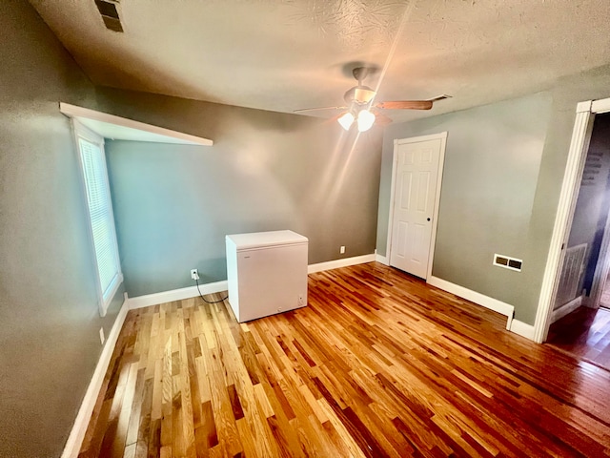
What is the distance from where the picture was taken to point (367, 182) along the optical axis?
427 centimetres

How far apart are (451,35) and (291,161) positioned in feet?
7.62

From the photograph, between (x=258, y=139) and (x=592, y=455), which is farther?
(x=258, y=139)

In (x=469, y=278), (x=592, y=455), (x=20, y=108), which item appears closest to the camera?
(x=20, y=108)

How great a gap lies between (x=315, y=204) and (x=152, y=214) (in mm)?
2227

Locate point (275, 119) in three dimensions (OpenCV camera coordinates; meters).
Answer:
(-0.40, -1.50, 3.33)

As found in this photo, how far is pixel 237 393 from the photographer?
1749mm

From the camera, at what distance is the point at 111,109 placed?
247 centimetres

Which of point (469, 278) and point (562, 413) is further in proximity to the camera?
point (469, 278)

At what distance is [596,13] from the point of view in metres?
1.30

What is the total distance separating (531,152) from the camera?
99.0 inches

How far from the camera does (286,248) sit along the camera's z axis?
8.95 ft

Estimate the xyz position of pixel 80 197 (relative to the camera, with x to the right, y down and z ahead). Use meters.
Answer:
(-1.65, -0.23, 1.79)

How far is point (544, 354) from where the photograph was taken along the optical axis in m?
2.18

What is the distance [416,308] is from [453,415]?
142 cm

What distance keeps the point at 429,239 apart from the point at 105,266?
12.9 feet

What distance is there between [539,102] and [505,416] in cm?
280

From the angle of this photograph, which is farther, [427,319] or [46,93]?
[427,319]

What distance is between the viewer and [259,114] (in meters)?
3.21

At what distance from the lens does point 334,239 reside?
13.6 feet

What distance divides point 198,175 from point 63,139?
4.60 ft

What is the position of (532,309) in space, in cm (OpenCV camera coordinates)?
(223, 79, 239)

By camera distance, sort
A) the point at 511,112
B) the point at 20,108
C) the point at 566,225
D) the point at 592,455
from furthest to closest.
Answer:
the point at 511,112 → the point at 566,225 → the point at 592,455 → the point at 20,108
